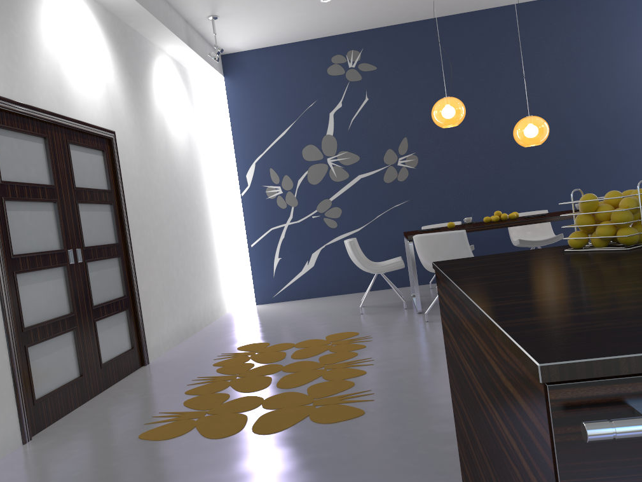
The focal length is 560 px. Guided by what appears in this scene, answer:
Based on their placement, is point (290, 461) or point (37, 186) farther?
point (37, 186)

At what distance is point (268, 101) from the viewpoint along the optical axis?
7734mm

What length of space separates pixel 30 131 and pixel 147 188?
1.75m

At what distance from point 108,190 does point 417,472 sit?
3531 mm

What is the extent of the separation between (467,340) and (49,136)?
3643mm

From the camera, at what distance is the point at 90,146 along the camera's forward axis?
14.8ft

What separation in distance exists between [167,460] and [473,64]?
252 inches

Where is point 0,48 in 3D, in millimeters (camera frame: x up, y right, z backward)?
(1202, -1994, -3513)

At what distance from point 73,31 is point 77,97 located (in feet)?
1.80

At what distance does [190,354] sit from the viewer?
5.14 meters

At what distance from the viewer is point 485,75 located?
24.3 ft

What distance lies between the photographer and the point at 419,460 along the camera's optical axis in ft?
7.69

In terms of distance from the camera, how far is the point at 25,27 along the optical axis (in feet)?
12.5

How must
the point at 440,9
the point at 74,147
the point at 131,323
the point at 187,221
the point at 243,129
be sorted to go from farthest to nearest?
the point at 243,129
the point at 440,9
the point at 187,221
the point at 131,323
the point at 74,147

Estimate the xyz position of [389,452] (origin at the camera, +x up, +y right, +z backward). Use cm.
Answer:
(-92, 30, -246)

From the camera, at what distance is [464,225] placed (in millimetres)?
6167

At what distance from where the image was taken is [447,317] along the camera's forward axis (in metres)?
1.64

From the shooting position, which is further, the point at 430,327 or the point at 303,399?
the point at 430,327

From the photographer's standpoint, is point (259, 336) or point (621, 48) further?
point (621, 48)

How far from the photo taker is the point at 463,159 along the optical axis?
7494 millimetres

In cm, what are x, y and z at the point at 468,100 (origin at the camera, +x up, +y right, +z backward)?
(185, 195, -745)

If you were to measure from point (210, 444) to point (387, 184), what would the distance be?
17.4 feet

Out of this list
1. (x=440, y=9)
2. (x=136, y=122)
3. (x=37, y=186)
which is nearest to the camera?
(x=37, y=186)
